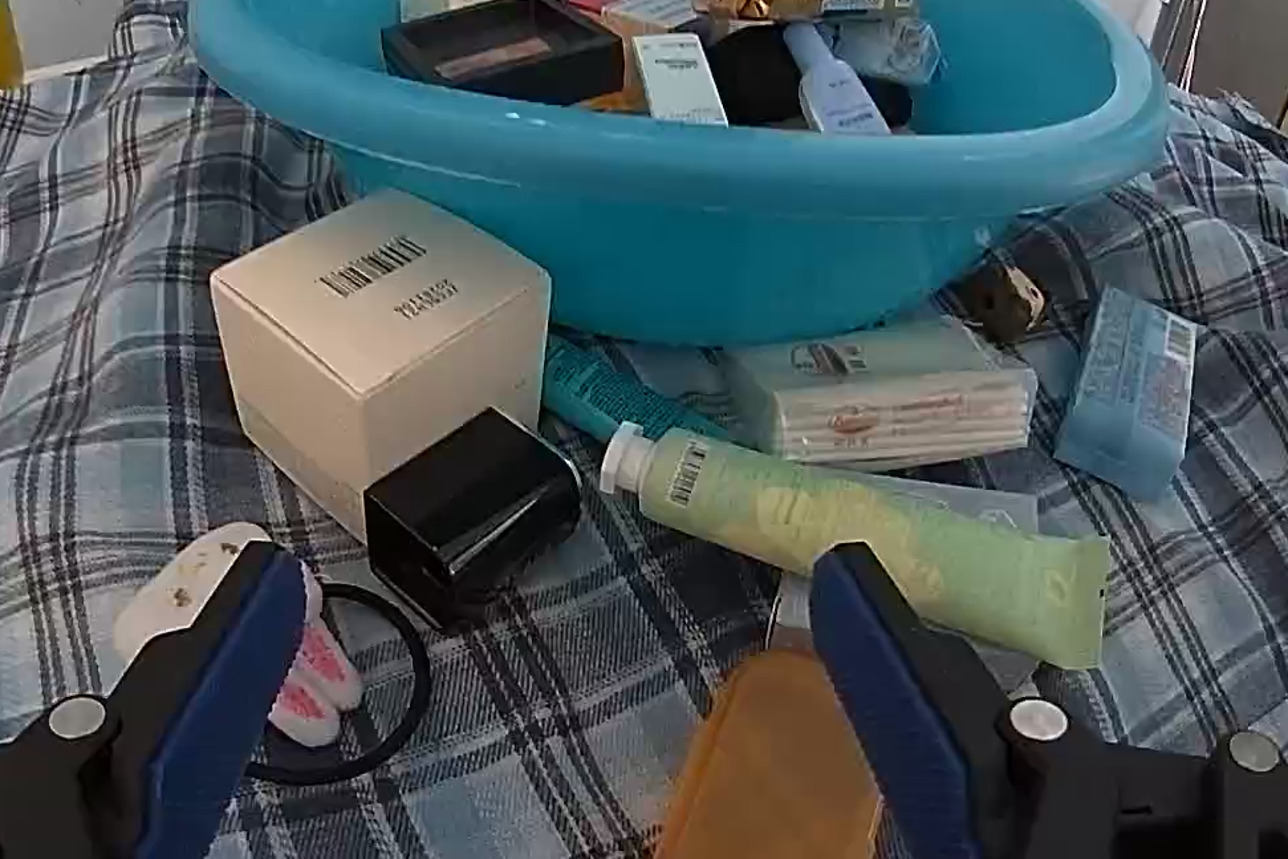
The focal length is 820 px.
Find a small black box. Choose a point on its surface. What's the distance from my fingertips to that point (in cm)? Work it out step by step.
Where the fingertips would meet: at (556, 548), depth: about 13.1 cm
Small black box: at (475, 515), depth: about 16.7 cm
Ahead = object depth - fingertip depth = 16.7 - 13.1 = 3.6 cm
Right of the fingertips: about -1.7 cm
Down from the fingertips: about 0.3 cm
Straight-line distance = sqrt(ahead^2 + right^2 + down^2) = sqrt(3.6^2 + (-1.7)^2 + 0.3^2) = 4.0 cm
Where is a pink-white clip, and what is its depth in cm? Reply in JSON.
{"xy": [316, 681], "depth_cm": 15.4}
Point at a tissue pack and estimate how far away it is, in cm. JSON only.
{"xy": [886, 390], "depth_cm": 19.0}
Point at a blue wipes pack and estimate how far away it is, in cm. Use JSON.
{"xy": [1125, 390], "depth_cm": 20.5}
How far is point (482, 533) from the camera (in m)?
0.164
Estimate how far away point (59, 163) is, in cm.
30.8
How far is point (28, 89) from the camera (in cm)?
36.2
